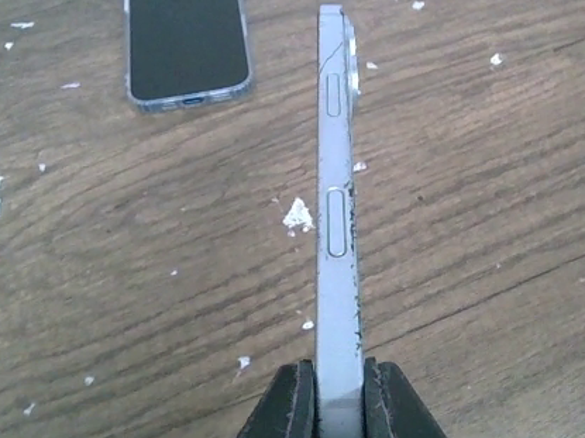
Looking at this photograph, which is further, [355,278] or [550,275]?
[550,275]

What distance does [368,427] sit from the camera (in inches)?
3.00

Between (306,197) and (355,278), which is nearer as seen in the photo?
(355,278)

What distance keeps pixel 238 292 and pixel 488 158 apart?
150 millimetres

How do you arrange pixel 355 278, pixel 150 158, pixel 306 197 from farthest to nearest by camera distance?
pixel 150 158 → pixel 306 197 → pixel 355 278

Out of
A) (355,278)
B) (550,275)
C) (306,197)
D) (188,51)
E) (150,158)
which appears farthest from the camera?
(188,51)

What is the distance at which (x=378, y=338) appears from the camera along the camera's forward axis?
0.251 m

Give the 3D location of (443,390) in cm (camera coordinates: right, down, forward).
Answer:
(6.6, 7.5, 23.8)

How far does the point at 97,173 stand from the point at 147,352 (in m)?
0.107

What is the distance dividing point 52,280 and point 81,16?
0.626ft

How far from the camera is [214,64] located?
0.328 m

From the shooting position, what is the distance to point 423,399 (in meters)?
0.237

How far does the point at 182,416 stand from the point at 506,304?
0.505 feet

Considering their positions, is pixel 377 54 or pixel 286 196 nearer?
pixel 286 196

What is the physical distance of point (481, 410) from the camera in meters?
0.233

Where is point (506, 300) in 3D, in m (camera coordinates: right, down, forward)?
(0.101, 0.039, 0.254)

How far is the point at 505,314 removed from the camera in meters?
0.251

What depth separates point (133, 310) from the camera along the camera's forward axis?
0.268m

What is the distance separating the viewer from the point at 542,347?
0.797ft

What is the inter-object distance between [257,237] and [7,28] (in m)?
0.234

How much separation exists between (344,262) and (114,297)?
200 mm

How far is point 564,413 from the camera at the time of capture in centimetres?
22.9

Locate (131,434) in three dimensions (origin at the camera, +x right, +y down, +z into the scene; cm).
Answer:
(-6.7, 9.1, 24.2)
